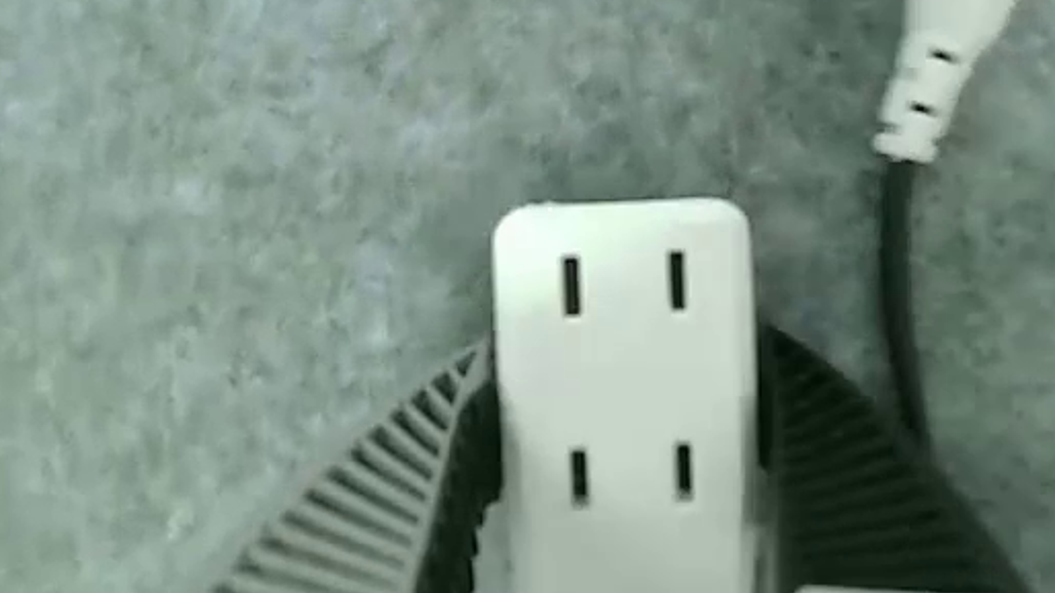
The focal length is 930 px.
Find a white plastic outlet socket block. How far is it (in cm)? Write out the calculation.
Location: (624, 300)
Edge pixels: (504, 440), (752, 430)
Span in pixels = √((752 − 504)² + (440 − 430)²) = 248 px
Real span ≈ 2.7 cm
Distance = focal length × real span / span in pixels = 930 × 2.7 / 248 = 10.1 cm
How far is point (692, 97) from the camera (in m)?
0.13
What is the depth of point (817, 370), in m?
0.11
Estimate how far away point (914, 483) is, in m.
0.09
